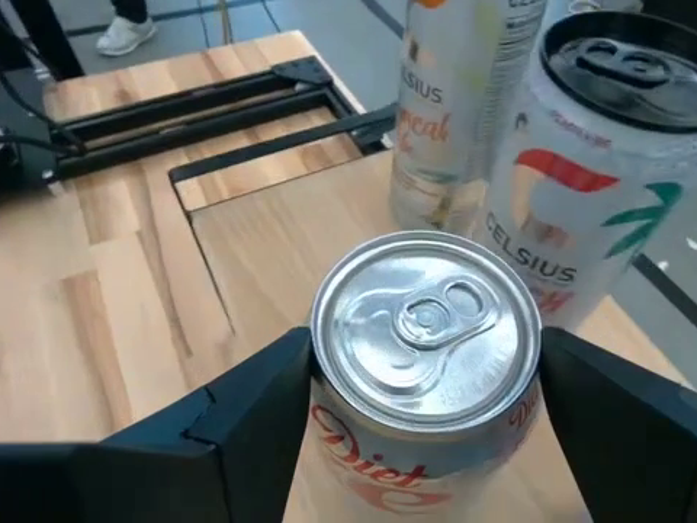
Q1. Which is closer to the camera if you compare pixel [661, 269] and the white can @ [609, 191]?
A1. I'd say the white can @ [609, 191].

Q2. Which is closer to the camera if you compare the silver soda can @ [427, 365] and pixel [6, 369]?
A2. I'd say the silver soda can @ [427, 365].

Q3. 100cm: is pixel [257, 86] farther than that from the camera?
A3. No.

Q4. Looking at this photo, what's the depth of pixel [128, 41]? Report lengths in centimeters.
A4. About 224.8cm from the camera.

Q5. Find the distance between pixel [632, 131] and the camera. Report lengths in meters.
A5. The depth is 0.107m.

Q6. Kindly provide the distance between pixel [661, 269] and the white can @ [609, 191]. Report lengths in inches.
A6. Looks like 65.4in.

